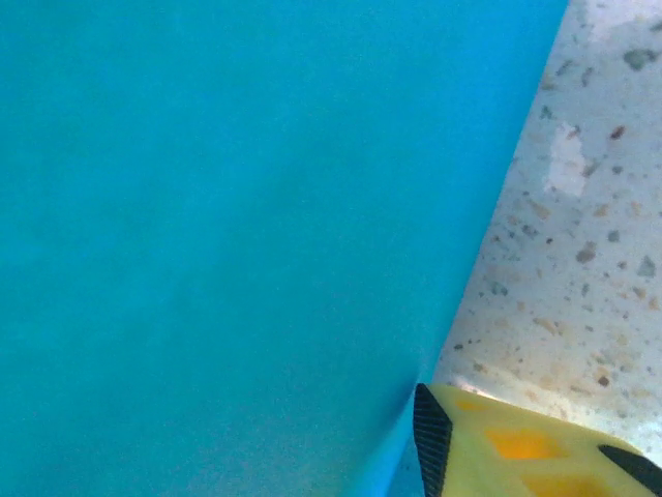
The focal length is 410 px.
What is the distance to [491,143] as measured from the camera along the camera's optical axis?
0.244 feet

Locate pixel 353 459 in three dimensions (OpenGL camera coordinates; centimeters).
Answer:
(0.5, -4.7, -9.2)

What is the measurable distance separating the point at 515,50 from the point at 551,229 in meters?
0.035

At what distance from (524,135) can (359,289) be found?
0.150 feet

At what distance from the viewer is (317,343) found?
65mm

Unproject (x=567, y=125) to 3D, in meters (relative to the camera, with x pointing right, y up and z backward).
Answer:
(0.043, 0.023, -0.074)

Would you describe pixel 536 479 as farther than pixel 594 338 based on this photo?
No

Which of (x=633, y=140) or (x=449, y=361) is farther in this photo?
(x=449, y=361)

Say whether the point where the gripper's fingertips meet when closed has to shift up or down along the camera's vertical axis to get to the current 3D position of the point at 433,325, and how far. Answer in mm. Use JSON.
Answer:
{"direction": "up", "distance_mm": 18}

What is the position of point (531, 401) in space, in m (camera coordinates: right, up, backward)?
(0.046, -0.035, -0.093)

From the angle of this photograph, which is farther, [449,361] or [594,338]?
[449,361]

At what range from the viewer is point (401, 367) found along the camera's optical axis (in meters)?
0.090

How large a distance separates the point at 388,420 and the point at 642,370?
54mm

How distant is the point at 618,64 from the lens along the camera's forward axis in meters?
0.068

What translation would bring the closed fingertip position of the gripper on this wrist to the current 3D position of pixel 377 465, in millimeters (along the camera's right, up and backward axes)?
(10, -21, -12)

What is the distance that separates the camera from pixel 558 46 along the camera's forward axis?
71mm

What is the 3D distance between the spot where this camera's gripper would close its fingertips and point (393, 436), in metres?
0.023

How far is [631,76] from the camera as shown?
0.220ft

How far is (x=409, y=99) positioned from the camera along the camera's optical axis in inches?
2.19

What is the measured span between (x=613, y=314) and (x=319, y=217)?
65 millimetres

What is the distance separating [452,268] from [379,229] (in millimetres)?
30

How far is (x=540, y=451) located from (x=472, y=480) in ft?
0.046

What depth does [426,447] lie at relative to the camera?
3.32 inches

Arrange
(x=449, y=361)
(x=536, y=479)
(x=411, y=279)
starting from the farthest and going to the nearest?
(x=449, y=361), (x=411, y=279), (x=536, y=479)

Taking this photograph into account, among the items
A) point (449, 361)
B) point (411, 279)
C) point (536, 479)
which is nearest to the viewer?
point (536, 479)

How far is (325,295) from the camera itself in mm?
61
